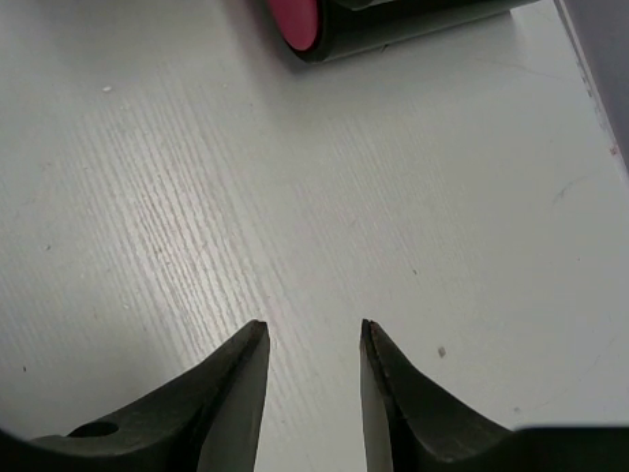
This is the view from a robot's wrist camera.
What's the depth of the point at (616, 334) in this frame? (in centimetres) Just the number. 40
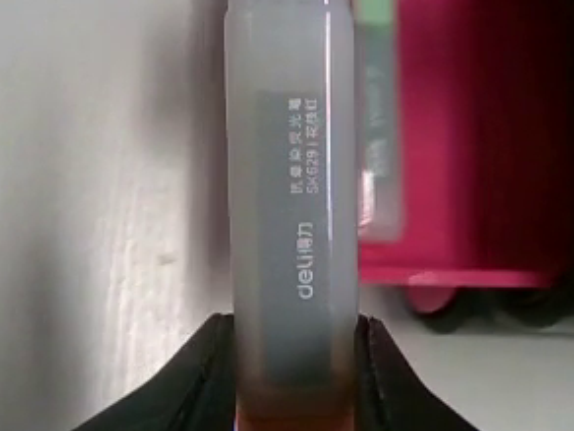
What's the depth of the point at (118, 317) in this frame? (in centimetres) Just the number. 30
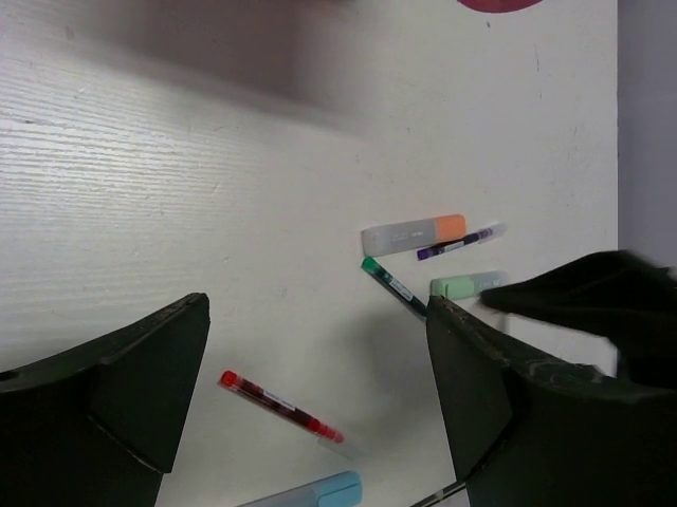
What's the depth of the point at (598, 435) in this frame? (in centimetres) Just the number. 5
